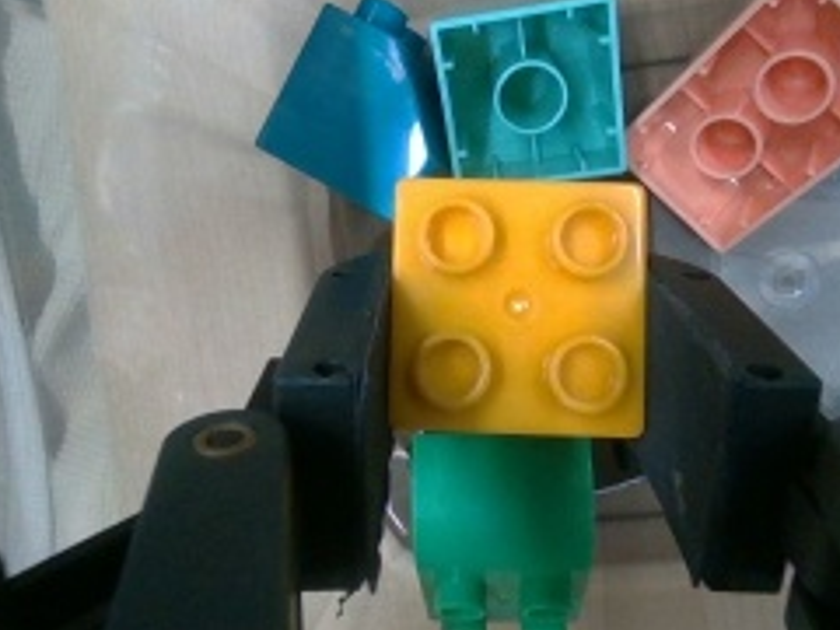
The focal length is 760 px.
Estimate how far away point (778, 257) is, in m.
0.163
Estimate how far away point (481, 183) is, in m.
0.099
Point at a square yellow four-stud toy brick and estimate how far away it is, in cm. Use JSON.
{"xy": [516, 253], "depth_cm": 9.9}
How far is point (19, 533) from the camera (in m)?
0.189
